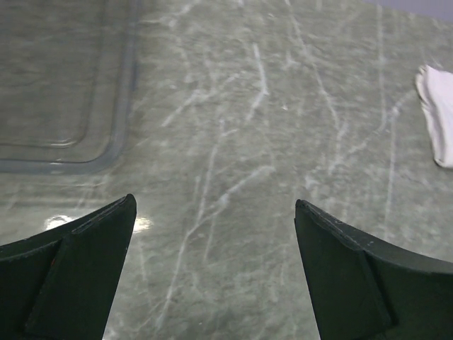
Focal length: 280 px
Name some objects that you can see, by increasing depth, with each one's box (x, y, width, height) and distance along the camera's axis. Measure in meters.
clear plastic container: [0, 0, 138, 174], 0.368 m
white folded cloth: [415, 65, 38, 103], 0.529 m

